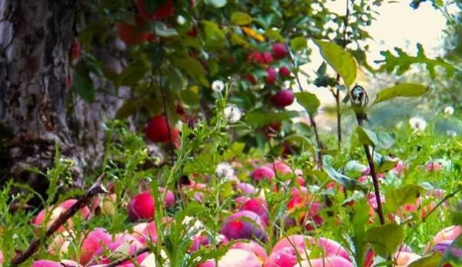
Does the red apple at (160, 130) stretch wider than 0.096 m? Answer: no
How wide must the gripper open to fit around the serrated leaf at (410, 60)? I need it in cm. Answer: 3.5
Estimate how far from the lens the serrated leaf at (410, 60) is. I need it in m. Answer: 1.259
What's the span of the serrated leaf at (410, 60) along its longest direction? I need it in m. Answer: 0.086
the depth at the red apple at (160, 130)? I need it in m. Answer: 2.441
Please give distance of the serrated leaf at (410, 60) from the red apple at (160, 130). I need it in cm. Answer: 123.1
